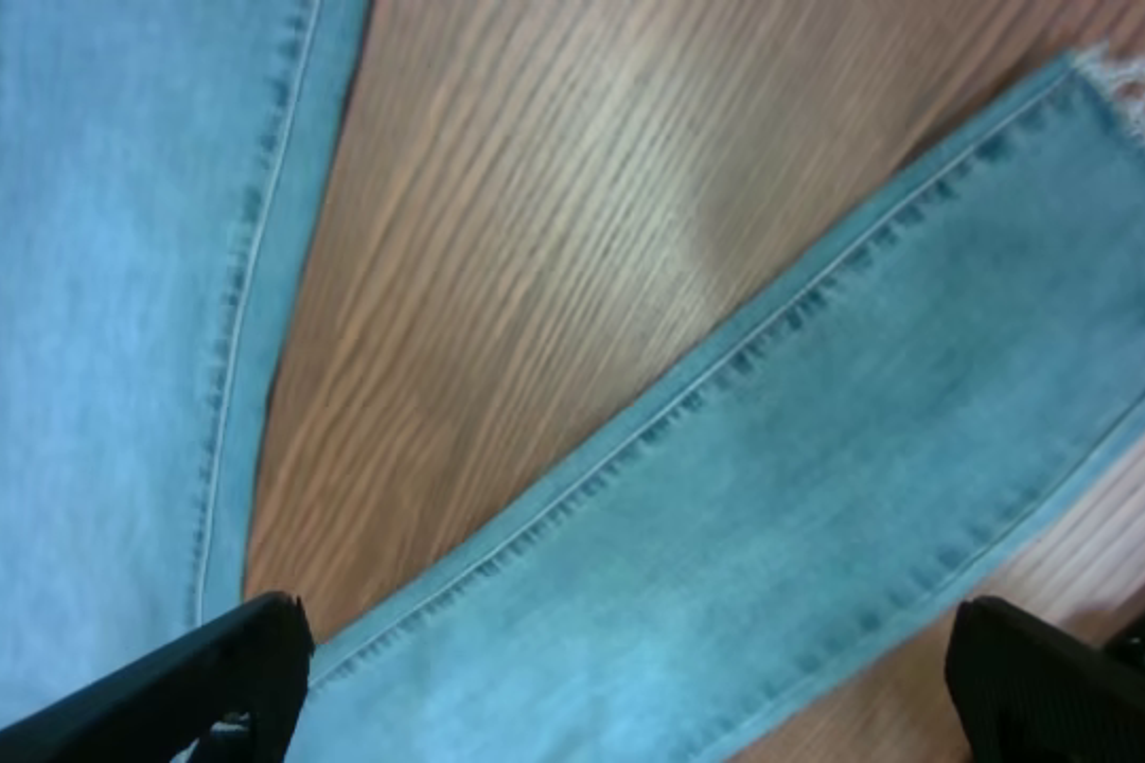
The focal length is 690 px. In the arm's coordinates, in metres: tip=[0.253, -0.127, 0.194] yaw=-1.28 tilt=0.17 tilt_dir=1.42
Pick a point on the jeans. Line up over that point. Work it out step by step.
Jeans: at (895, 414)
Going straight down, the gripper lands at: (707, 296)
Gap right in the picture ≈ 0.079 m
Gap up in the picture ≈ -0.046 m
Picture right, in the arm's axes = (cos(yaw), sin(yaw)) = (cos(-1.28), sin(-1.28)) = (0.287, -0.958)
Picture up, in the arm's axes = (-sin(yaw), cos(yaw)) = (0.958, 0.287)
Move = gap right × picture right + gap up × picture up = 0.079 × (0.287, -0.958) + (-0.046) × (0.958, 0.287) = (-0.021, -0.089) m
Goal = tip + move = (0.253, -0.127) + (-0.021, -0.089) = (0.232, -0.216) m
Distance to move = √((-0.021)² + (-0.089)²) = 0.091 m
Already lined up (within 0.02 m)? 0.091 ≥ 0.02, so no
